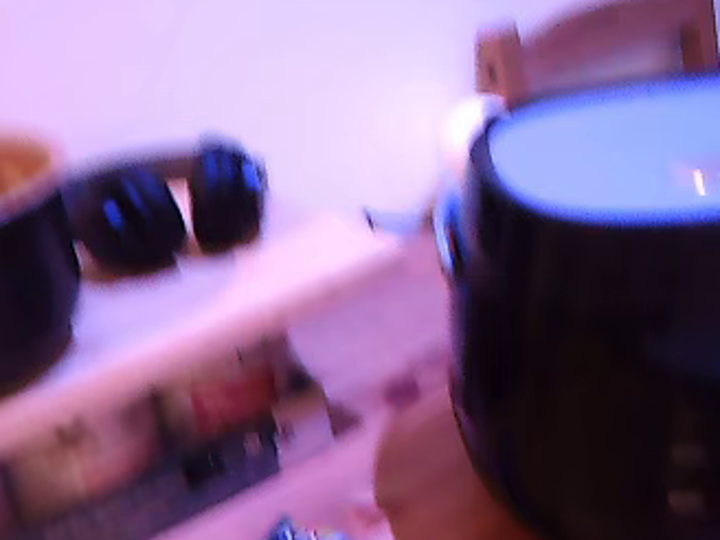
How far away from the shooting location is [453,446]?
0.652 metres

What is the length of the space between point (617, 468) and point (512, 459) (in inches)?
2.29

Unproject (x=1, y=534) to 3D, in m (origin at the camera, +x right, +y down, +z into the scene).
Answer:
(-0.190, 0.140, 0.504)

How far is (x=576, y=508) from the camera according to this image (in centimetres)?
50.3

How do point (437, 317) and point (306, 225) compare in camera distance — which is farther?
point (437, 317)

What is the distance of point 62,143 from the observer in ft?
2.379

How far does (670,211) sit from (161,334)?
273 mm

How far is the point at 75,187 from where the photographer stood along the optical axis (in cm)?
63.5

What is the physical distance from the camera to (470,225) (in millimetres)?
506

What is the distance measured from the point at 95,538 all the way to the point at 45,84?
0.333m

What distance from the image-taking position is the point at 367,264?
1.995 feet

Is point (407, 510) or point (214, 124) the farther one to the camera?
point (214, 124)

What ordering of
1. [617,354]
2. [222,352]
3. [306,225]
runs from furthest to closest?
1. [306,225]
2. [222,352]
3. [617,354]

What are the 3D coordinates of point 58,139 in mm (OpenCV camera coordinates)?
(-219, -95, 722)

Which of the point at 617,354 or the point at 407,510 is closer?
the point at 617,354

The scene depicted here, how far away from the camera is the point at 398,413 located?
692 mm

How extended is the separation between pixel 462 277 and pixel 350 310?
334 mm

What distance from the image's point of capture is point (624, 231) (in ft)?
1.426

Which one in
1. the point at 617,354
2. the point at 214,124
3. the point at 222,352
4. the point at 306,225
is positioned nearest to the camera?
the point at 617,354

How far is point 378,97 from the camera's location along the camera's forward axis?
89.3 centimetres

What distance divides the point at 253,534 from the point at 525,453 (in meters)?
0.183

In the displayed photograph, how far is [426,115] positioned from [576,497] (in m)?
0.506

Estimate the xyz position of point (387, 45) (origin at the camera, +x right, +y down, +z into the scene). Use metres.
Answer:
(0.022, -0.192, 0.885)
